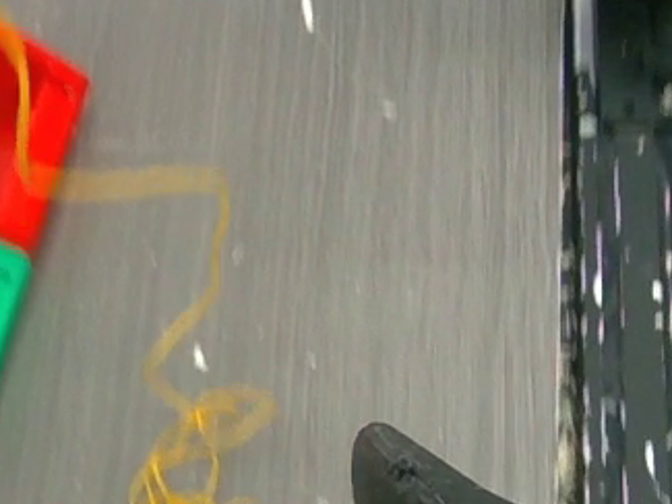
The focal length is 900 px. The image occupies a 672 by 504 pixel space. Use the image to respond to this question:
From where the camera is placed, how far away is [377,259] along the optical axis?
0.52 meters

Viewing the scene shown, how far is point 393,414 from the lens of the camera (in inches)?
19.04

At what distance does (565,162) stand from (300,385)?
19.6 centimetres

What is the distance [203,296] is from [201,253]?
27mm

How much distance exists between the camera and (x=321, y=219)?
0.53m

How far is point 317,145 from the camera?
0.55 m

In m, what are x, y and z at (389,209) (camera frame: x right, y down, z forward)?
(0.028, -0.023, 0.528)

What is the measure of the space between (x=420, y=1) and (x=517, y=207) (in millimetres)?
150

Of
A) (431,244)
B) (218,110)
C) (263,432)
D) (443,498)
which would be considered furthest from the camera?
(218,110)

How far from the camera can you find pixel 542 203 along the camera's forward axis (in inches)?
20.61

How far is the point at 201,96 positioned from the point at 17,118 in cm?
11.9

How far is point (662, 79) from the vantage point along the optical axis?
0.54 m

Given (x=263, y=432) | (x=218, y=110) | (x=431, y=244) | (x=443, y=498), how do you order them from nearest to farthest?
(x=443, y=498) → (x=263, y=432) → (x=431, y=244) → (x=218, y=110)

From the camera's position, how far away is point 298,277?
51.5 centimetres

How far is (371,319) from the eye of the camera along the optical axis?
1.653 ft

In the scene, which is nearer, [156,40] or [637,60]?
[637,60]

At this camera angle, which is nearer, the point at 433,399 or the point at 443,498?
the point at 443,498

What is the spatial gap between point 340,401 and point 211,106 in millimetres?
203

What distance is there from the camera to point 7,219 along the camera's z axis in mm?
489

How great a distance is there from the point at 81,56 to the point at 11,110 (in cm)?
5.9

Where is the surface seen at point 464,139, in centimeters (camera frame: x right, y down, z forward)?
(7.1, -6.4, 54.2)

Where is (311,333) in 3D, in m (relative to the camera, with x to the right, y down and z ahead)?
(-0.015, 0.046, 0.502)
